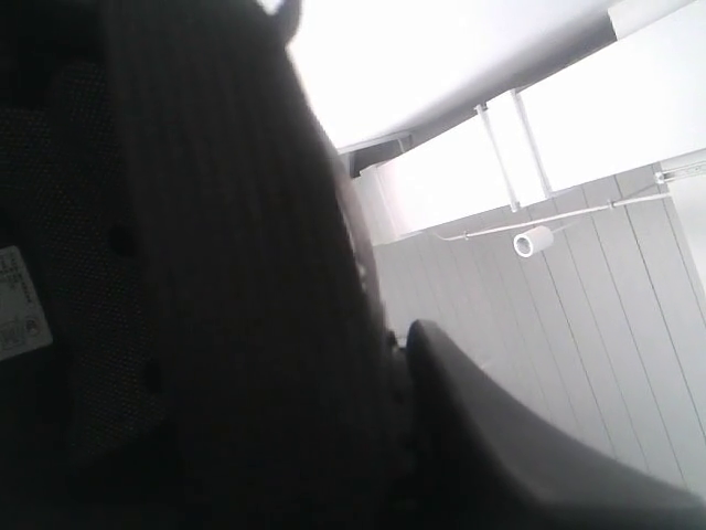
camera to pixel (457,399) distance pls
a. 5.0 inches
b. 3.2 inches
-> b
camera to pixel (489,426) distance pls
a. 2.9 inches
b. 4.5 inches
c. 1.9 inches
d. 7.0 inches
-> a
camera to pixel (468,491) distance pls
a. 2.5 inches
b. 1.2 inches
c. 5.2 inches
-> a
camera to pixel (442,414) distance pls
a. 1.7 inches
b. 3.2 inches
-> b
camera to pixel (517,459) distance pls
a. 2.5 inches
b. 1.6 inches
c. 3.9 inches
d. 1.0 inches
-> a
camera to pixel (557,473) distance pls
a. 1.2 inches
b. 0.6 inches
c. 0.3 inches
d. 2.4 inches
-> d
